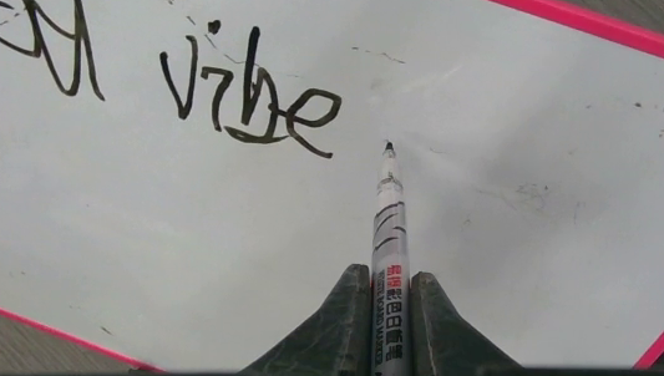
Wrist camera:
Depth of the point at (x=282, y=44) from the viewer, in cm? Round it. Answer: roughly 20 cm
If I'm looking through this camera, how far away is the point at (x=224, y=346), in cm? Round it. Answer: roughly 33 cm
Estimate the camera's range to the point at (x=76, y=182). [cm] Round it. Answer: roughly 29 cm
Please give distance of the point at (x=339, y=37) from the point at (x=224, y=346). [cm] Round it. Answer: roughly 21 cm
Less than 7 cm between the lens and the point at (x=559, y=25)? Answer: no
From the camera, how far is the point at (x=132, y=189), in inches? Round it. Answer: roughly 11 in
